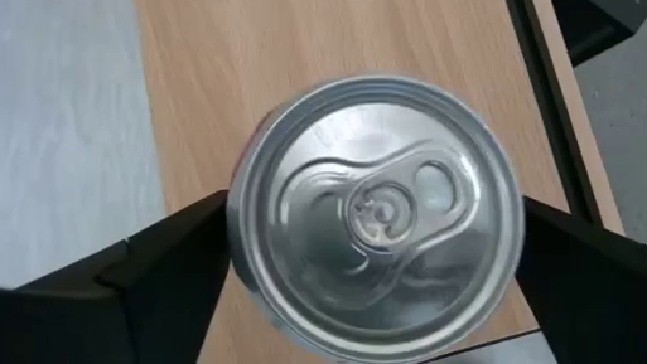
What's the straight-line gap from fingertip to the silver lid @ (375, 213) (inches)? Just the number.
Answer: 0.9
